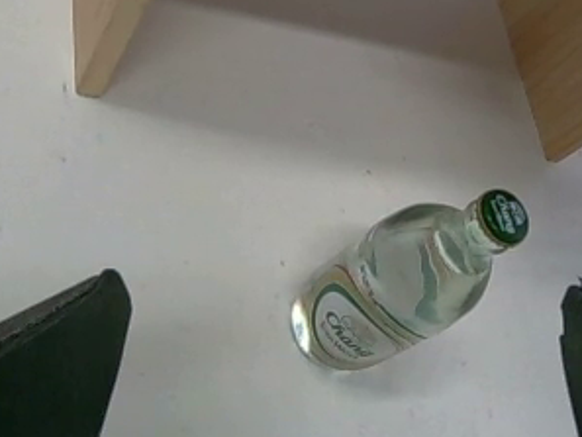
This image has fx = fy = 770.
Pixel 30,273 lies at roughly 405 mm from the camera.
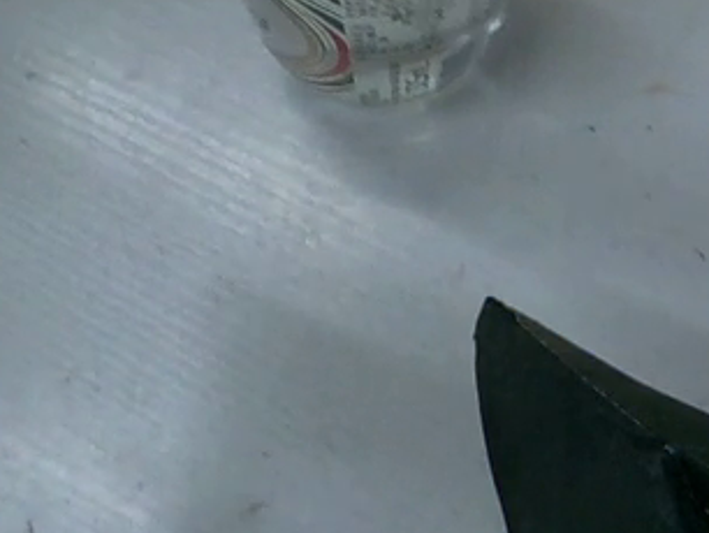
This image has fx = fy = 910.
Pixel 17,364 lies at roughly 238 mm from the camera.
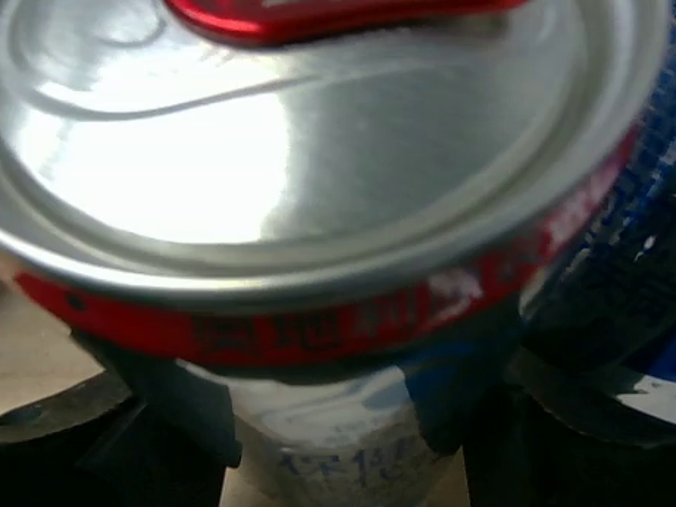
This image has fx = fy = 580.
Pixel 541,238 lies at roughly 55 mm from the camera.
